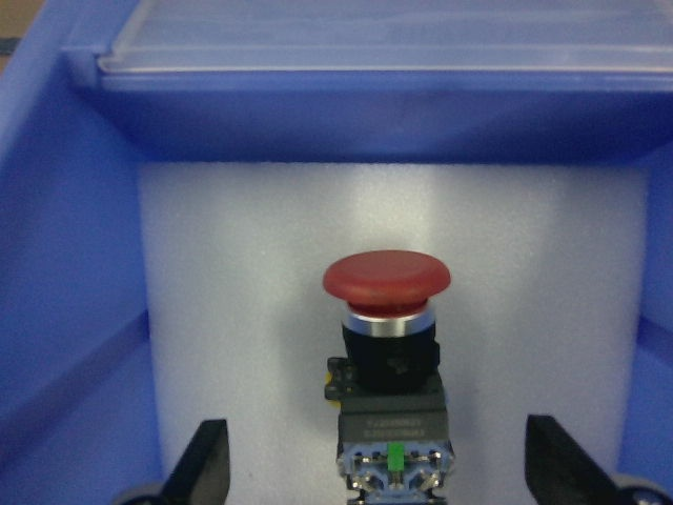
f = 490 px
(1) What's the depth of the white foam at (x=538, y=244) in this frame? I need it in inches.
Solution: 6.9 inches
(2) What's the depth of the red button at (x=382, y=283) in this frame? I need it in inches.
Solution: 5.9 inches
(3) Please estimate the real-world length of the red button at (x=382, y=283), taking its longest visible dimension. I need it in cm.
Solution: 4.1 centimeters
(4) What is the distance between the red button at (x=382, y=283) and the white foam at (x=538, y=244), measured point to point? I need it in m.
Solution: 0.065 meters
